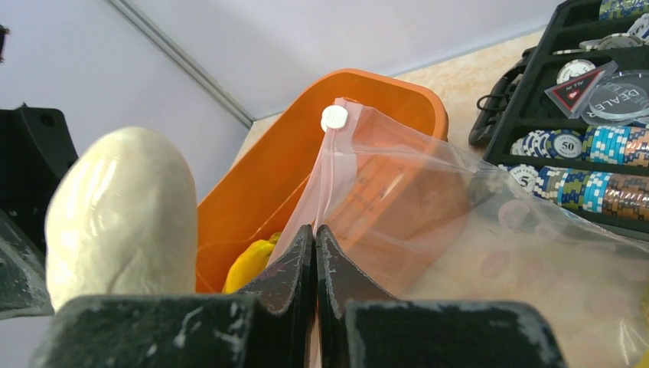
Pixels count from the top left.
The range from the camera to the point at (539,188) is 319 mm.
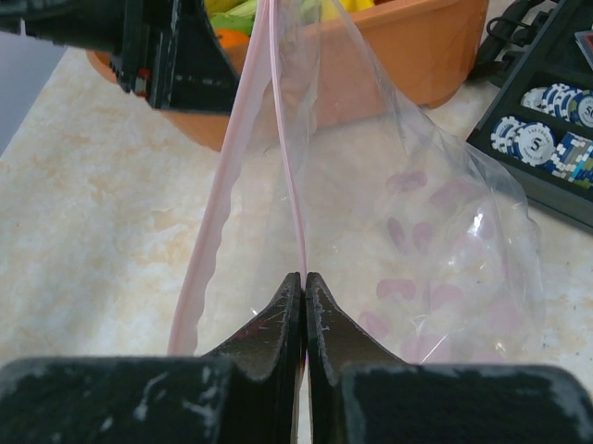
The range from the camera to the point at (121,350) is 440 mm.
